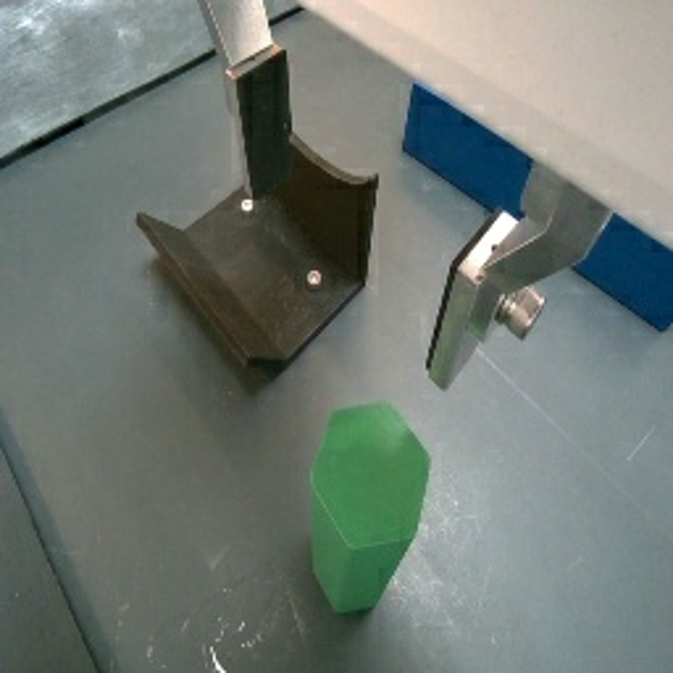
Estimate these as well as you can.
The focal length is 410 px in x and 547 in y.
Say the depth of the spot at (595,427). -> It's about 254 millimetres away.
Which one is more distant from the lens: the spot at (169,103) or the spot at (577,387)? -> The spot at (169,103) lies farther out.
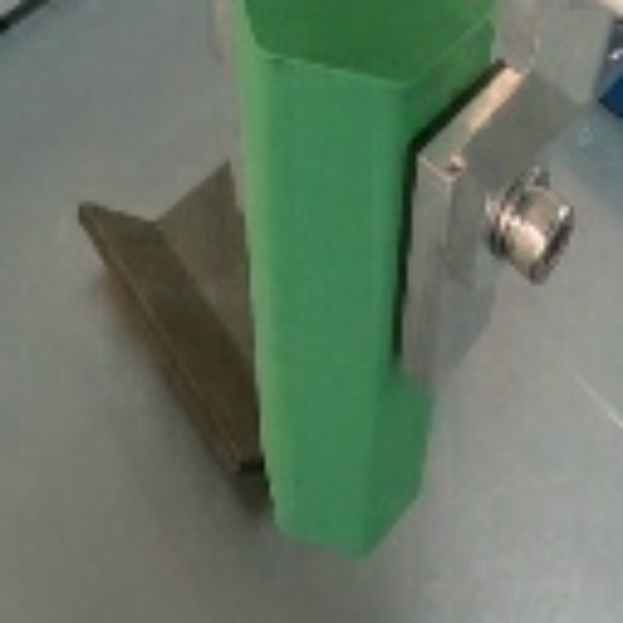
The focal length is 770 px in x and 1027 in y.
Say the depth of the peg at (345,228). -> It's about 121 millimetres away.
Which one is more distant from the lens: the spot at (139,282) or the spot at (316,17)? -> The spot at (139,282) lies farther out.
